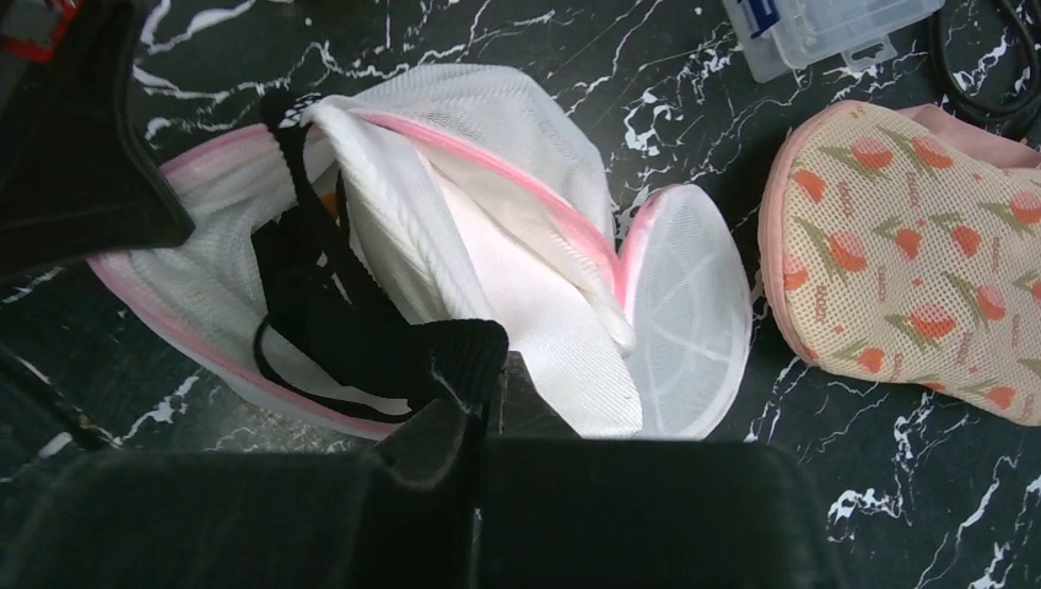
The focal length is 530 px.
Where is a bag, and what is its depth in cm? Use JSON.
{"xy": [901, 209], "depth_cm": 32.1}
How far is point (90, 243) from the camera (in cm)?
17.0
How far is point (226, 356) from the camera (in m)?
0.21
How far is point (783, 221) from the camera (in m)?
0.30
